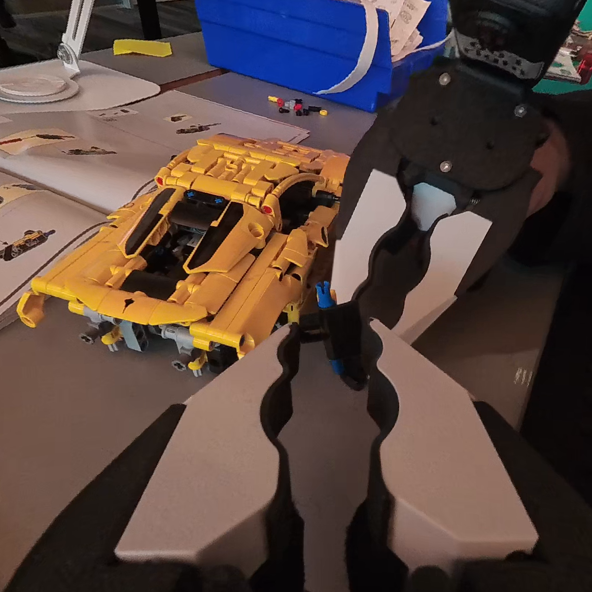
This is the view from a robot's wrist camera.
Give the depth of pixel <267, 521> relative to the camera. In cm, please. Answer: 6.4 cm.
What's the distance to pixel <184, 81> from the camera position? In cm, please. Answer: 59.3 cm.
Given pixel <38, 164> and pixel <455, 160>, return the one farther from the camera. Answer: Pixel <38, 164>.
